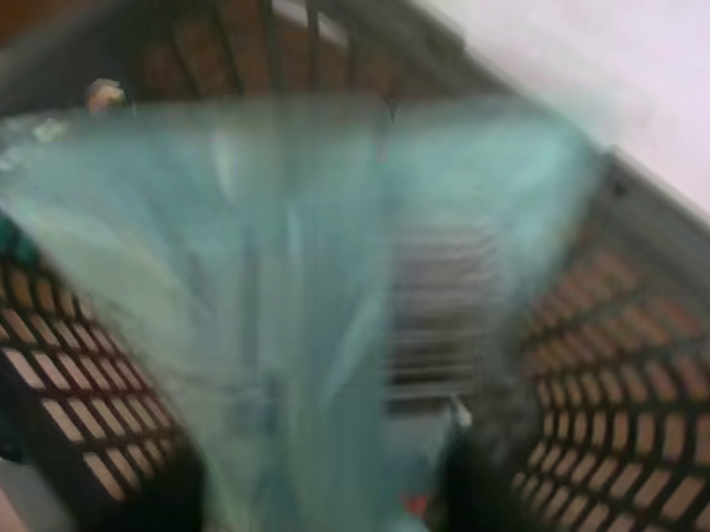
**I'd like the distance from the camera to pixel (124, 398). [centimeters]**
about 29.5 cm

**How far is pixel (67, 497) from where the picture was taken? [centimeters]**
about 19.4 cm

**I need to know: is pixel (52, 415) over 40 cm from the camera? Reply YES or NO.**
NO

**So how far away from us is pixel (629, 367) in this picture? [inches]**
about 12.3 in

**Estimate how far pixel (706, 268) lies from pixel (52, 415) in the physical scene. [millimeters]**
about 314 mm

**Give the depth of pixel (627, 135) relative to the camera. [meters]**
about 0.485 m

